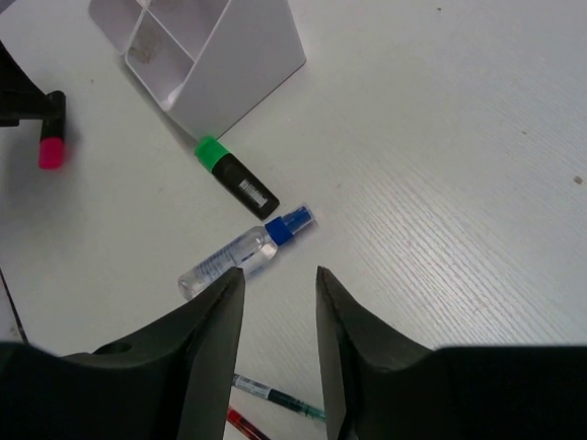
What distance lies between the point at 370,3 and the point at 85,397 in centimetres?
45.3

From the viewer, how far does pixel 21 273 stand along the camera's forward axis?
0.435 m

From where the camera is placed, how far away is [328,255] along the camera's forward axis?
34.1 centimetres

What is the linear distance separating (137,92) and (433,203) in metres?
0.358

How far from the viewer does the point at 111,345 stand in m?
0.079

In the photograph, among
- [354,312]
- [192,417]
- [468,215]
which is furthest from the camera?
[468,215]

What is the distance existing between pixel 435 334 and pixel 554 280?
94mm

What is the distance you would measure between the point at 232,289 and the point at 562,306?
264mm

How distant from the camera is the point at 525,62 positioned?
0.345 meters

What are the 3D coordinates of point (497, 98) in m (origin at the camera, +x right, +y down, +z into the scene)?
(0.176, -0.104, 0.342)

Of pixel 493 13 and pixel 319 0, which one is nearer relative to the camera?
pixel 493 13

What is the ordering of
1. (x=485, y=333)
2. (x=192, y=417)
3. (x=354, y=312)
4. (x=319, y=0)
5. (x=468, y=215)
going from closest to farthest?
(x=192, y=417)
(x=354, y=312)
(x=485, y=333)
(x=468, y=215)
(x=319, y=0)

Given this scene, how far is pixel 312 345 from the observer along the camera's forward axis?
1.052 feet

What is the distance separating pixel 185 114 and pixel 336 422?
0.325m

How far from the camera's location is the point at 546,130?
321mm

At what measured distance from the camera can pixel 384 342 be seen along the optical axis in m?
0.080

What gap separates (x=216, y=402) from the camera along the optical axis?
10.3 centimetres

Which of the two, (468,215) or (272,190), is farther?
(272,190)

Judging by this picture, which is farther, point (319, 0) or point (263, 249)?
point (319, 0)

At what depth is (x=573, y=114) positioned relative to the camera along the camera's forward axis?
1.047 ft

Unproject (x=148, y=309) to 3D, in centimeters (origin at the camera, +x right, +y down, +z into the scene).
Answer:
(-13.8, 8.5, 37.5)

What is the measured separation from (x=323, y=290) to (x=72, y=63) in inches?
21.50

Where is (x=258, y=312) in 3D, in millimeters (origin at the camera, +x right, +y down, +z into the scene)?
(-31, 81, 343)
